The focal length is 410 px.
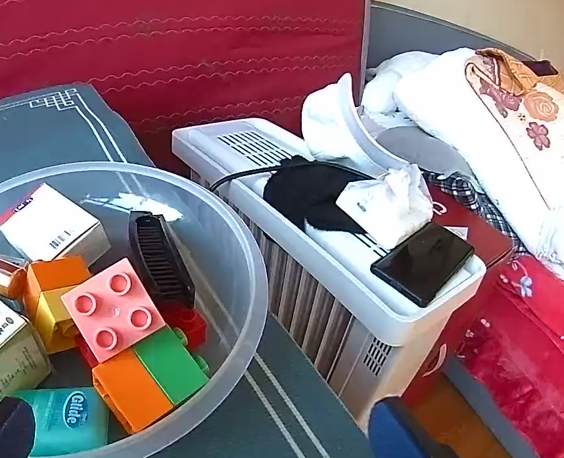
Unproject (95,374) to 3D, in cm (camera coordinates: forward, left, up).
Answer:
(13.9, 7.2, -5.7)

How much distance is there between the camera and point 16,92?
1.831 feet

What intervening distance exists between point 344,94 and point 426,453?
1.694 feet

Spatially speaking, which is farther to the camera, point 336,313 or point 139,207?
point 336,313

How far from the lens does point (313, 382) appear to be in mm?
217

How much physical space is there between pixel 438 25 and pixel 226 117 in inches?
44.36

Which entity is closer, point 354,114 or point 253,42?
point 354,114

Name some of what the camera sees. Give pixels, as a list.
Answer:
- clear bowl (248, 256)

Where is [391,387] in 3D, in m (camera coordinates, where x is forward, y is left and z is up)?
(0.529, -0.163, -0.216)

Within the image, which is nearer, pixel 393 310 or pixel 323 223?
pixel 393 310

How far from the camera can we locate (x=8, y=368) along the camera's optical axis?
0.480 feet

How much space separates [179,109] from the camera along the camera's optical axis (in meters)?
0.785

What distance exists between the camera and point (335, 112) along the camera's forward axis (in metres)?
0.572

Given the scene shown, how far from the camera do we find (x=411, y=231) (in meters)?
0.494

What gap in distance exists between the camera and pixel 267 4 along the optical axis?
0.804 metres

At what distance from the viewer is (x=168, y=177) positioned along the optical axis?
0.274 m

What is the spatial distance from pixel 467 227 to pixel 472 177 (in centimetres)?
25.6

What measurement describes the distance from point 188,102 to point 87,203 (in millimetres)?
569
